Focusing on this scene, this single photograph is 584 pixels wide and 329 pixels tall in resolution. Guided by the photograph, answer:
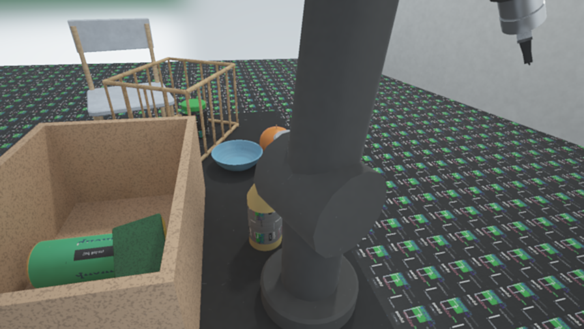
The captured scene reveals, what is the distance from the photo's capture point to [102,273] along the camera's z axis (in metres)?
0.44

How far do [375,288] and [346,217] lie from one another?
1122mm

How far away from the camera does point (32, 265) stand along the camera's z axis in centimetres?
42.1

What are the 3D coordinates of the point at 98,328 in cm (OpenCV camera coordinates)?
(-17.7, 14.9, 28.7)

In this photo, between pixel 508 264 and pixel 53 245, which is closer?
pixel 53 245

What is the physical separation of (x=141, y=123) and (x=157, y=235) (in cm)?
23.6

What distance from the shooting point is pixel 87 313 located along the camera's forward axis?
27.5 centimetres

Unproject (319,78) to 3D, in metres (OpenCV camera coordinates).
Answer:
(0.024, -0.076, 0.276)

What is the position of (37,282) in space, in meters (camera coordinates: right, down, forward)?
(-0.345, 0.160, 0.425)

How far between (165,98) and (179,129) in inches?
5.38

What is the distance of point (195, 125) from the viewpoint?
0.58 meters

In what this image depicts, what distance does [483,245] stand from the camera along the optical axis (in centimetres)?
154.0

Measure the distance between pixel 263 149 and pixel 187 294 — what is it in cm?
46.6

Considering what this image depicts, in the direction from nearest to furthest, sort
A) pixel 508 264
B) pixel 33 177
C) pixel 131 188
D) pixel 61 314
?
pixel 61 314, pixel 33 177, pixel 131 188, pixel 508 264

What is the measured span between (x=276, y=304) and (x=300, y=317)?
1.38 inches

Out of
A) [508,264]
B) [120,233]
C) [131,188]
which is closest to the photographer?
[120,233]

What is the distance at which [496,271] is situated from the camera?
140.4 centimetres

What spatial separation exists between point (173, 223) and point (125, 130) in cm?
31.2

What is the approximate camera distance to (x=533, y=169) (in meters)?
2.19

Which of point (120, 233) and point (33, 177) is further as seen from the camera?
point (33, 177)

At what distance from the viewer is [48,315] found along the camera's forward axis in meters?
0.27

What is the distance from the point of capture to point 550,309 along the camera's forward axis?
1.25 meters
